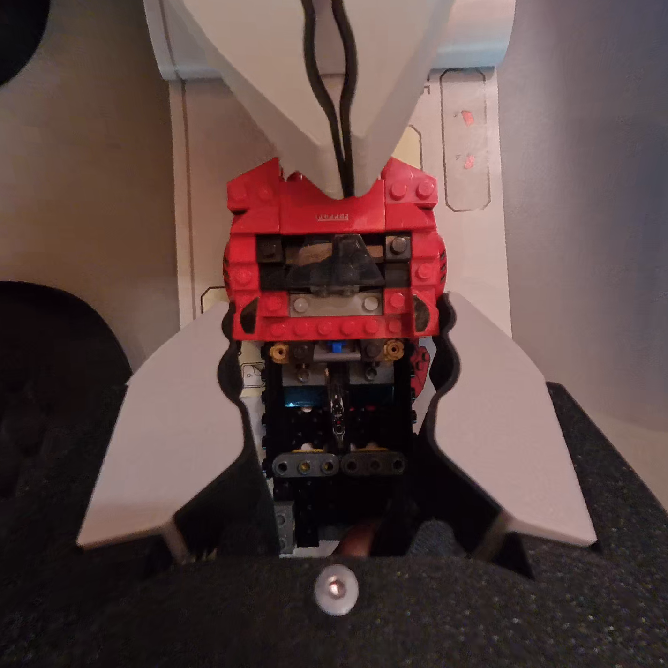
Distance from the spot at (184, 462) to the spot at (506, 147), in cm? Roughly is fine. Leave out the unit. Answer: 16
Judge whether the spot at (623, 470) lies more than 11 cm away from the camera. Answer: no
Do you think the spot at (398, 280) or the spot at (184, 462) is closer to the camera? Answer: spot at (184, 462)
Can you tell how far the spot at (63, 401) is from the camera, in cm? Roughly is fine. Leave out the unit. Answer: 13
